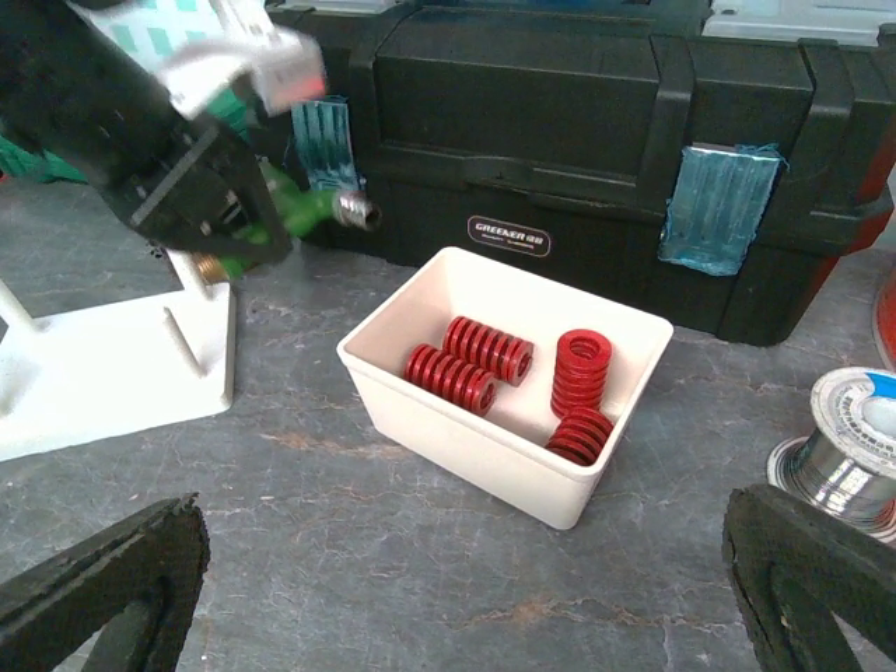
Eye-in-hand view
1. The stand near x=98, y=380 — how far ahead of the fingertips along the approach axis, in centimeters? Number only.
22.6
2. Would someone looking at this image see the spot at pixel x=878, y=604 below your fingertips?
Yes.
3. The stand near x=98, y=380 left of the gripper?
Yes.
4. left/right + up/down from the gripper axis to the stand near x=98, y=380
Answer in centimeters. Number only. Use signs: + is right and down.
[-23.1, 11.3]
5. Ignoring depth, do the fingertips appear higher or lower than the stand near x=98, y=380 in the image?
Lower.
